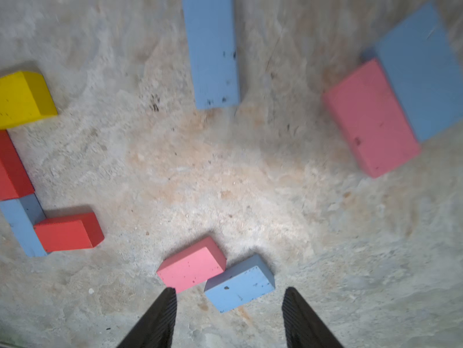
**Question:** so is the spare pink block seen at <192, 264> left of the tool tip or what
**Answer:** Yep.

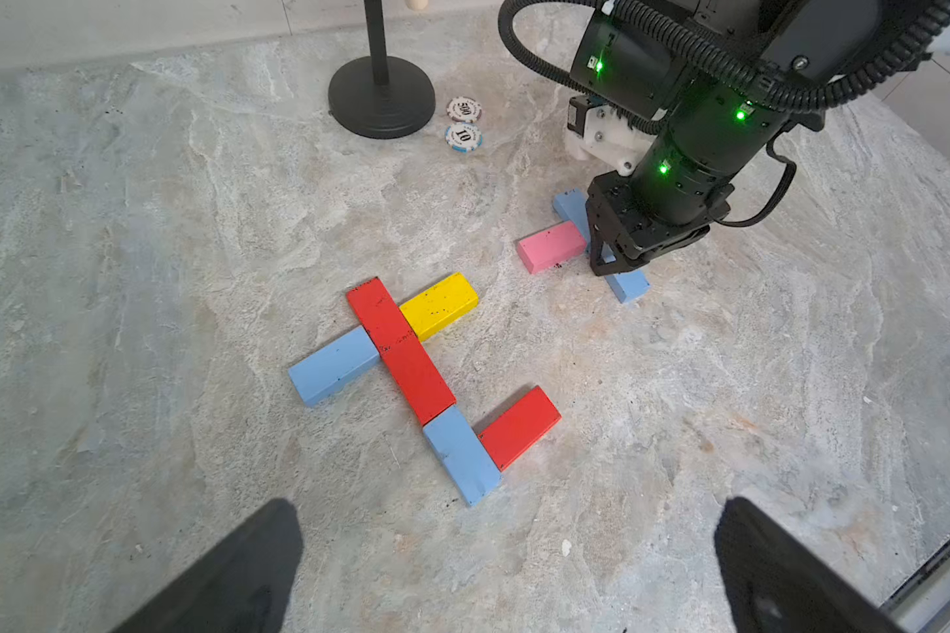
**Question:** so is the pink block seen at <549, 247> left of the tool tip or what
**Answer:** Nope.

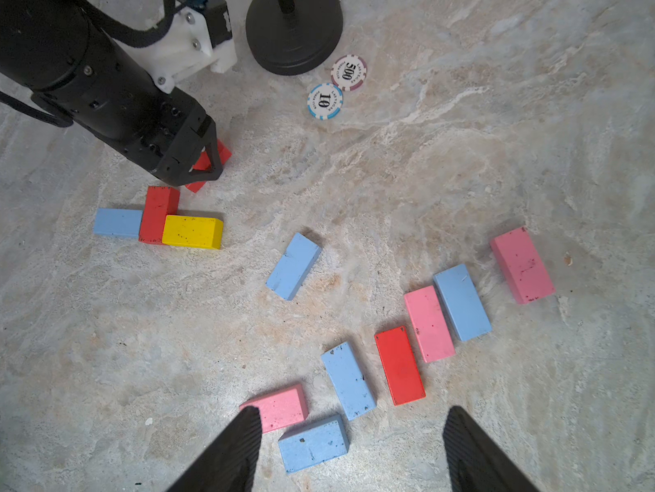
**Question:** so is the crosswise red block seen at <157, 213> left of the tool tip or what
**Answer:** Yep.

